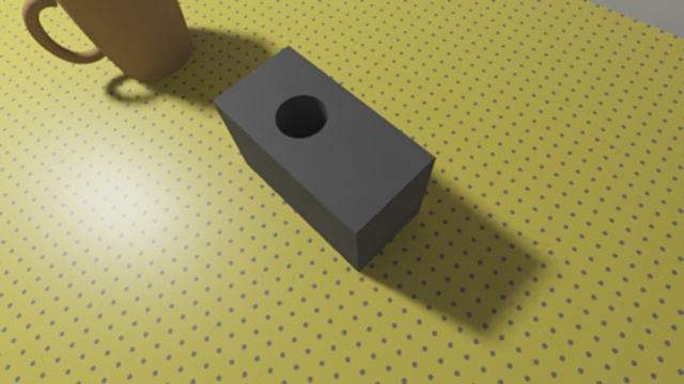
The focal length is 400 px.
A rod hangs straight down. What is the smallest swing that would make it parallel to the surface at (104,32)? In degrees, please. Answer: 2°
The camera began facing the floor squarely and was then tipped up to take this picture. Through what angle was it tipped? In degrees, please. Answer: 26°
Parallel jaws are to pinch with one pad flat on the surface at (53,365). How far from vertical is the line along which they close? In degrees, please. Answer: 0°
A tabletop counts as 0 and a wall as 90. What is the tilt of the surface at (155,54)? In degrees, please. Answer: 84°
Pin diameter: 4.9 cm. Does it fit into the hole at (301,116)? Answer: no
